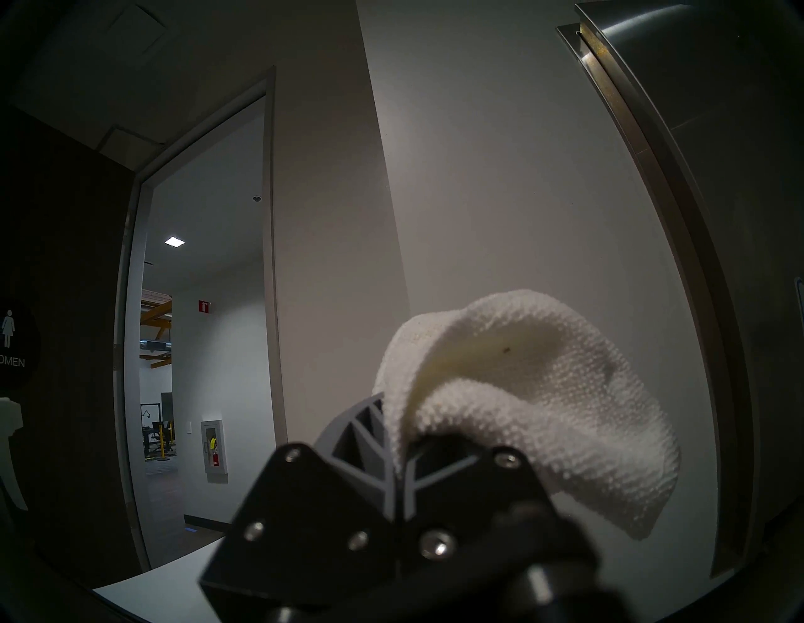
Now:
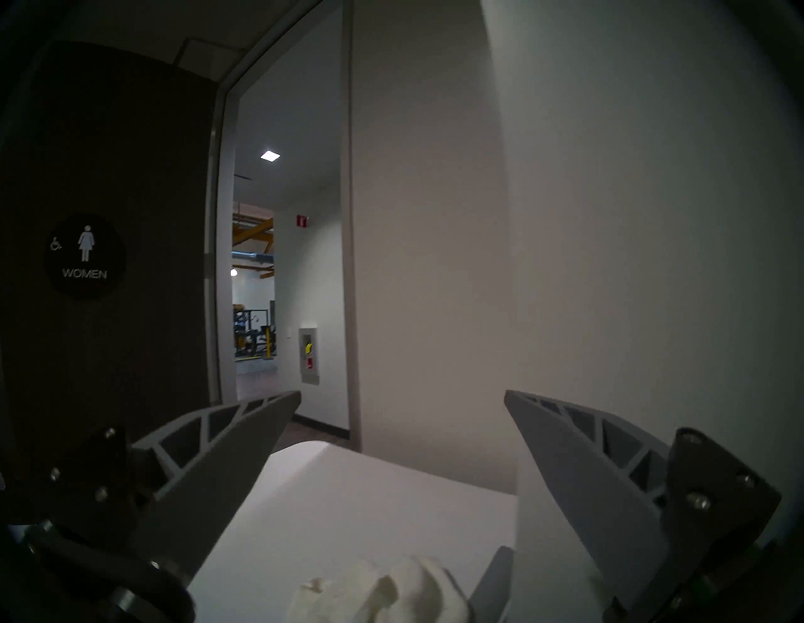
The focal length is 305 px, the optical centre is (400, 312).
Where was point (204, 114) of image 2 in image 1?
[120, 203]
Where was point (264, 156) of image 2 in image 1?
[169, 242]
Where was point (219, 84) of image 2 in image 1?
[136, 174]
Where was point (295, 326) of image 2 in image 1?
[197, 419]
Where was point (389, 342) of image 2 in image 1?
[318, 419]
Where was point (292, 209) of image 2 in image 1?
[191, 294]
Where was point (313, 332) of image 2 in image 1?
[218, 425]
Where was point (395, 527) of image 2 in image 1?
hidden
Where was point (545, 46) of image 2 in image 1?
[427, 214]
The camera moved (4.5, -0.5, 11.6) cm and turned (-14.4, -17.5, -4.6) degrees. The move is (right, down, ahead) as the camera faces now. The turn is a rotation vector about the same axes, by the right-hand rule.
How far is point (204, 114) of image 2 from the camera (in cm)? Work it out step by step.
Match in image 1: (120, 203)
Lens distortion: too large to triangulate
Depth ≈ 120.3 cm
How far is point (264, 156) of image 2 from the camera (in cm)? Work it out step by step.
Match in image 1: (169, 242)
Lens distortion: too large to triangulate
Depth ≈ 239.0 cm
